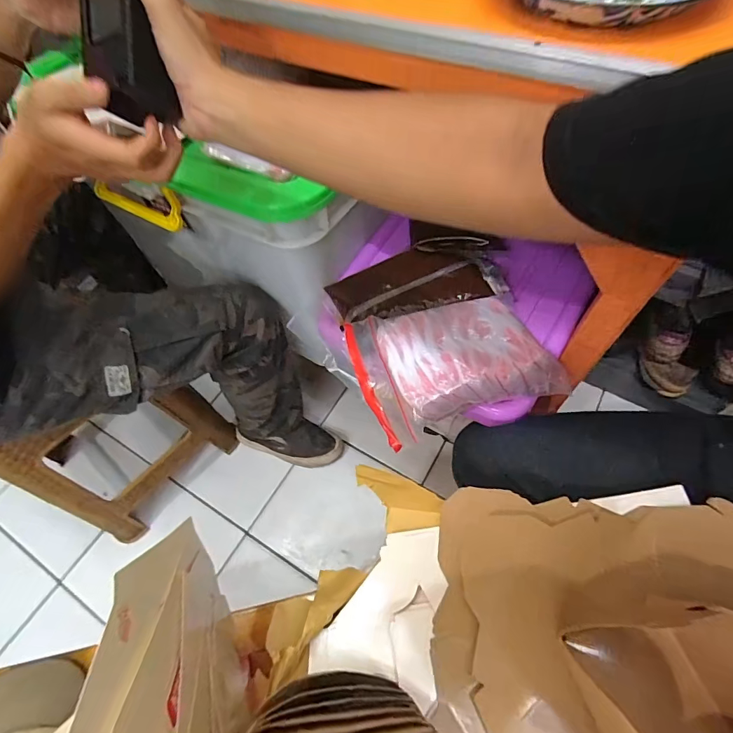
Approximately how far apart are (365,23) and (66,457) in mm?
1091

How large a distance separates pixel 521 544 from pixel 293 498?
0.71 metres

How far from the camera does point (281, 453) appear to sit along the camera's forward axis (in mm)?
1005

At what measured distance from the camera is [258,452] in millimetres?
1028

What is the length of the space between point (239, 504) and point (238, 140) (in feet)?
2.72

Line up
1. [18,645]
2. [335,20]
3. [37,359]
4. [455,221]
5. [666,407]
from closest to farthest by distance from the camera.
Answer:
[455,221] → [335,20] → [37,359] → [18,645] → [666,407]

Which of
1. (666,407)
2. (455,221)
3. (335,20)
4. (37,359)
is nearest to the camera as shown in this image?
(455,221)

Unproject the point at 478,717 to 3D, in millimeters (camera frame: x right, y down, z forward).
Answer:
(84, 264, 313)

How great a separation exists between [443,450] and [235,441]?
51.0 centimetres

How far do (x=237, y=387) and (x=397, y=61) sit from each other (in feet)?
1.83

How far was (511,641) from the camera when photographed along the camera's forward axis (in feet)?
1.09

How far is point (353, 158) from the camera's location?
319mm

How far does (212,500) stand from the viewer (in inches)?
38.54

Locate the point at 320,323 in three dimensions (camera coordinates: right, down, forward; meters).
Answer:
(-0.071, -0.067, 0.644)

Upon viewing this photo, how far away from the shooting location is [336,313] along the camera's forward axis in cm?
63.4

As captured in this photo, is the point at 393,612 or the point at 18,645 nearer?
the point at 393,612

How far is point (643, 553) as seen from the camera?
1.186 ft

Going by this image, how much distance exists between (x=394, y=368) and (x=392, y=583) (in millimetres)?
241

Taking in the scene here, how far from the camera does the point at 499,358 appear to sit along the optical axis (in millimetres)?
504

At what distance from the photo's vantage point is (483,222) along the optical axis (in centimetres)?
31.9

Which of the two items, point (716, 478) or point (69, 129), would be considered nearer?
point (69, 129)

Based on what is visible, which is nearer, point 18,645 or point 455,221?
point 455,221

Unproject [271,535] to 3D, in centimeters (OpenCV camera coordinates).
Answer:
(-21.4, 38.2, 94.0)
